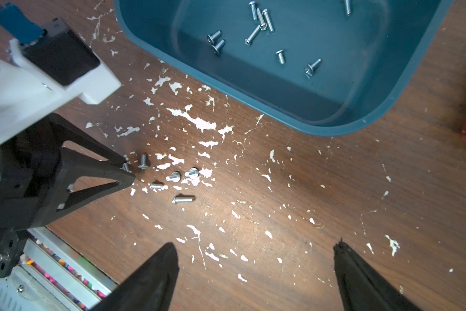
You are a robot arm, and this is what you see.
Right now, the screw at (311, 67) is 16.3 centimetres from the gripper tips.
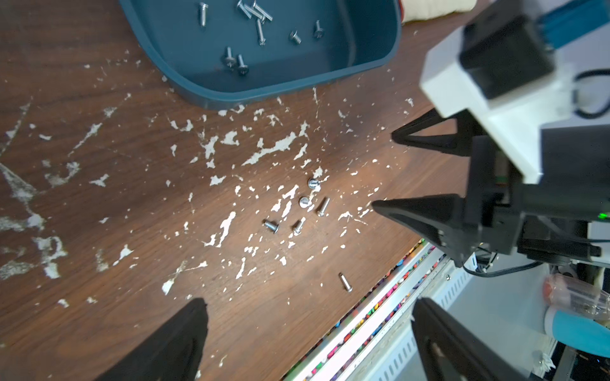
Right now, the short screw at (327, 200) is 17.1 centimetres from the gripper tips.
